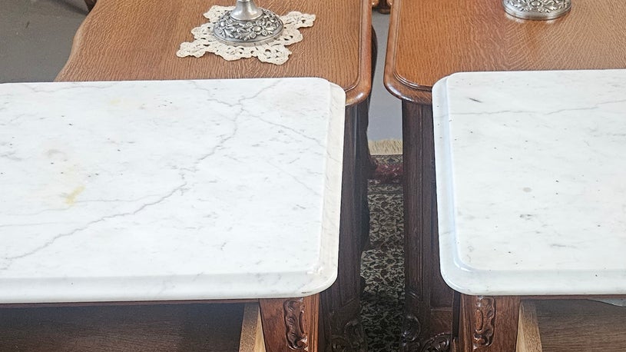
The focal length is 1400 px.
Input: Tell me how long the white lace doily seen at <246, 51> is, end to end. (Unit: cm) Roughly is fine.
Output: Roughly 20 cm at its longest.
